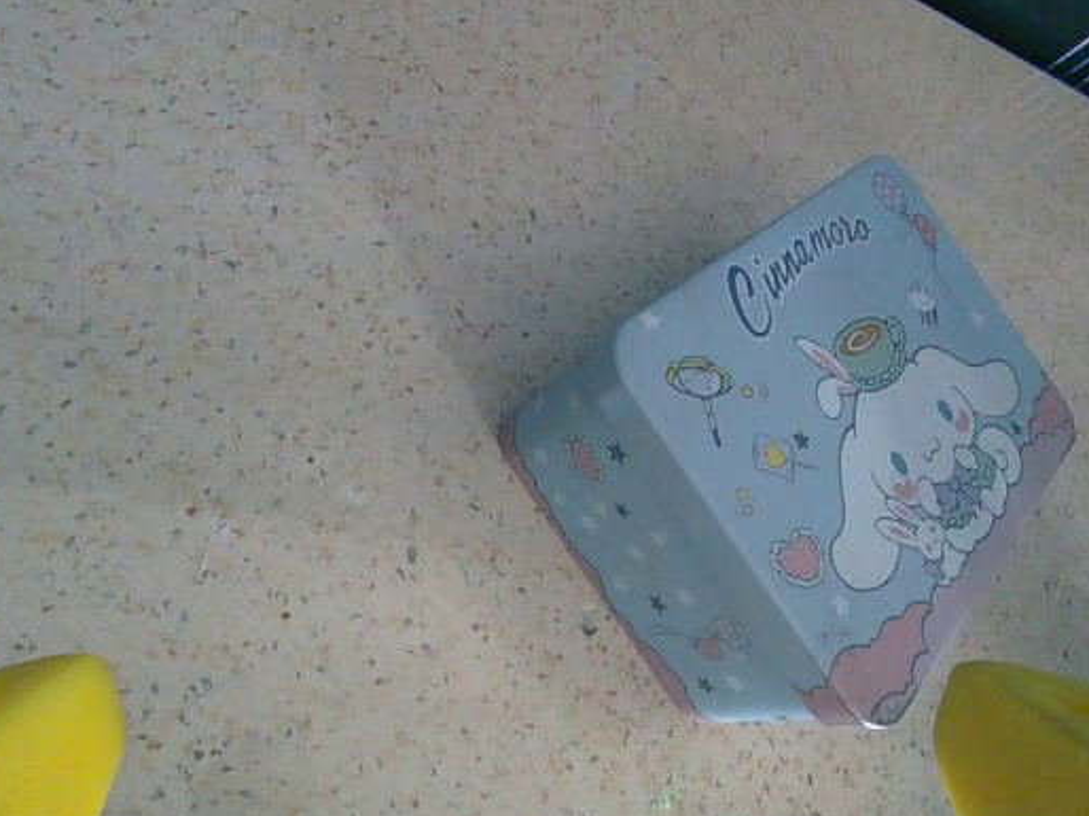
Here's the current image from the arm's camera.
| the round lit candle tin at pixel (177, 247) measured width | not in frame |
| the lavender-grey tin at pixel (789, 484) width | 127 mm |
